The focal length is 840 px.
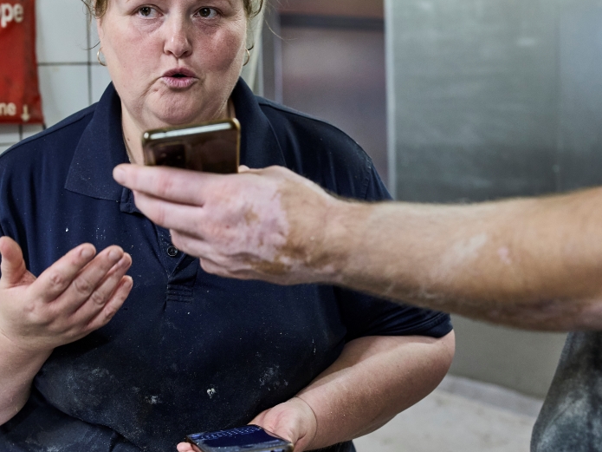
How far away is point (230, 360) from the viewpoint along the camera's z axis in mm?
1311

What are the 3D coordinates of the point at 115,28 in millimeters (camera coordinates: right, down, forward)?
(-296, -315, 1347)

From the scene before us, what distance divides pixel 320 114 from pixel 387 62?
1419 millimetres

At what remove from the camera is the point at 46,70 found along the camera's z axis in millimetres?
2253

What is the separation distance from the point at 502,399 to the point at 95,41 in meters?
2.55

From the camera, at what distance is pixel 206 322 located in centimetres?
131

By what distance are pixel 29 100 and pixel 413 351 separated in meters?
1.31

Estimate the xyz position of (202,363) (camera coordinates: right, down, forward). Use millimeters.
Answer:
(-152, 211, 1301)

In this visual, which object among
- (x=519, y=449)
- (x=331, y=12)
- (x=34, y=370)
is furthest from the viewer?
(x=331, y=12)

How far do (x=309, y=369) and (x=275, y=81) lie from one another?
13.6ft

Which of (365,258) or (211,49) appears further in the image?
(211,49)

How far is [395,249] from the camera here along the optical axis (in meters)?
0.85

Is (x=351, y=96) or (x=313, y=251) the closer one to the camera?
(x=313, y=251)

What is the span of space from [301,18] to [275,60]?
1.14ft

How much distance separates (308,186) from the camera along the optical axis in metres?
0.91

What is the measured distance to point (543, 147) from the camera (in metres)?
3.60

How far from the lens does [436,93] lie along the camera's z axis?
402 cm

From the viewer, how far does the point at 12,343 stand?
1177 millimetres

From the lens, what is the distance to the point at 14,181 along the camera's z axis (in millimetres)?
1365

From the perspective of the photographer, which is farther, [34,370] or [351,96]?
[351,96]

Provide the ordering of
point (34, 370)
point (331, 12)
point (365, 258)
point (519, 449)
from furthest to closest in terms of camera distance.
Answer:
1. point (331, 12)
2. point (519, 449)
3. point (34, 370)
4. point (365, 258)

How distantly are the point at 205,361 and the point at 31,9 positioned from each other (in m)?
1.30

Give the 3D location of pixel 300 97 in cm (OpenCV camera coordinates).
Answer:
(-1, -85, 559)
